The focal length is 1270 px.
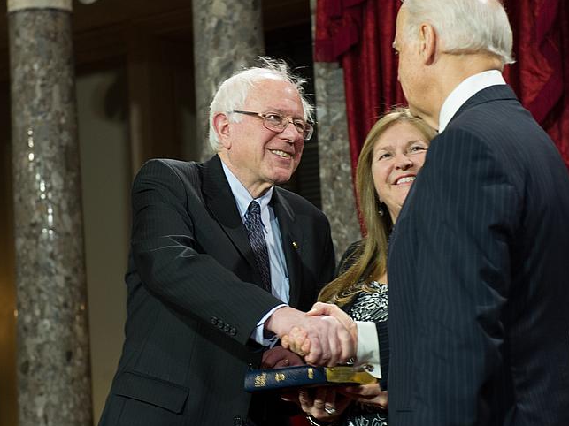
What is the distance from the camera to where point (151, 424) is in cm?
305

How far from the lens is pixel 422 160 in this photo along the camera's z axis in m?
3.44

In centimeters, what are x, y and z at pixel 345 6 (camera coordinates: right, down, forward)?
(35, -120, 736)

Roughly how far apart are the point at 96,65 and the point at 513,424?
11.6 m

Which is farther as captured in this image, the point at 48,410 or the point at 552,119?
the point at 48,410

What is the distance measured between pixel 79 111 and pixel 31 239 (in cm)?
490

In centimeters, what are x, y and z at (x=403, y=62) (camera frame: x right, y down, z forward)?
(22, -29, 240)

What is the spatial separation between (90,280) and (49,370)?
15.3ft

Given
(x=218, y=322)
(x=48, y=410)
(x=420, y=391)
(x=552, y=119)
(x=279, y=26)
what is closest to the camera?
(x=420, y=391)

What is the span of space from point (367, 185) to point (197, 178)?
1.56ft

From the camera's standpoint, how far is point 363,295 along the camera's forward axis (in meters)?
3.34

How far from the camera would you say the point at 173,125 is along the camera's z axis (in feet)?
42.3

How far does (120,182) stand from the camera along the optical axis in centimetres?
1312

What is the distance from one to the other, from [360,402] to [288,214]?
0.63 meters

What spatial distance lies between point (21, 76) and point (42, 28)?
1.19 ft

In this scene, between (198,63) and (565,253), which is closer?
(565,253)

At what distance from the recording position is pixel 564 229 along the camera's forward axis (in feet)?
7.42

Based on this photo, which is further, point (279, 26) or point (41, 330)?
point (279, 26)

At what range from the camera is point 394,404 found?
87.1 inches

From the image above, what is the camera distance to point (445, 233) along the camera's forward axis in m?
2.14

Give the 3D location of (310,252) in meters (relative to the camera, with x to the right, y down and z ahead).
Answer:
(0.07, 0.11, 3.50)

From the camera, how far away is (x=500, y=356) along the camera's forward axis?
2.11m

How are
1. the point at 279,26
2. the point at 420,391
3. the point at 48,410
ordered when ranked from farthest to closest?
the point at 279,26 → the point at 48,410 → the point at 420,391
